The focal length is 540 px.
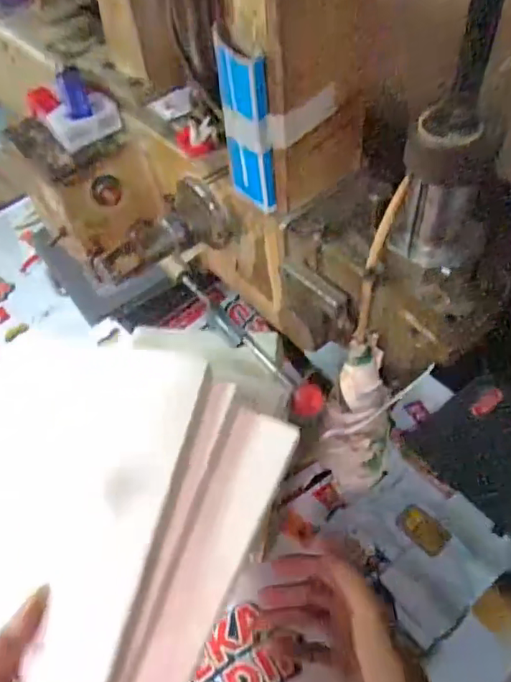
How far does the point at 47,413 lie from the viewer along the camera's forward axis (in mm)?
745

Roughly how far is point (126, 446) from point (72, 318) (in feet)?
0.697

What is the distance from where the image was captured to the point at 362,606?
37.6cm

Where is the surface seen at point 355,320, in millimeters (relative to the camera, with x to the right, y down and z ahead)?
(75, -15, 403)

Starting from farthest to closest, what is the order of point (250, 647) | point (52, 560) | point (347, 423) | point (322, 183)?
point (52, 560) → point (250, 647) → point (347, 423) → point (322, 183)

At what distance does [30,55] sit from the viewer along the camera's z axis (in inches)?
24.26

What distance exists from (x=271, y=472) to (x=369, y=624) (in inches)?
4.74

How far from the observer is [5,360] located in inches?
30.68

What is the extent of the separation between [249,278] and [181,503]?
218 mm

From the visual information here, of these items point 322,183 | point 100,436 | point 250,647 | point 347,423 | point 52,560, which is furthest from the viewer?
point 100,436

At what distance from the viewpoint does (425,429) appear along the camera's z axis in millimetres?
654

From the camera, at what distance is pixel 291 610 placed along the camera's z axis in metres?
0.480

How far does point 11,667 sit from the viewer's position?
0.304 meters

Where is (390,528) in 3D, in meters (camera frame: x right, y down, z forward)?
(0.145, 0.202, 0.585)

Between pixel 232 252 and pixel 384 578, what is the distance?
361mm

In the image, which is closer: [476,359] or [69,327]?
[476,359]

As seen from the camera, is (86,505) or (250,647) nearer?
(250,647)

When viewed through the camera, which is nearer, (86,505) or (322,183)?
(322,183)

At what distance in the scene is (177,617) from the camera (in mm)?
339

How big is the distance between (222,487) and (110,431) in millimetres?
415

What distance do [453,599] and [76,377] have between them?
54.4 cm

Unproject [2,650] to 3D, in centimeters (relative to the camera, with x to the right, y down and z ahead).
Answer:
(-14.2, 17.3, 30.3)

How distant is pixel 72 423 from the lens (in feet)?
2.451
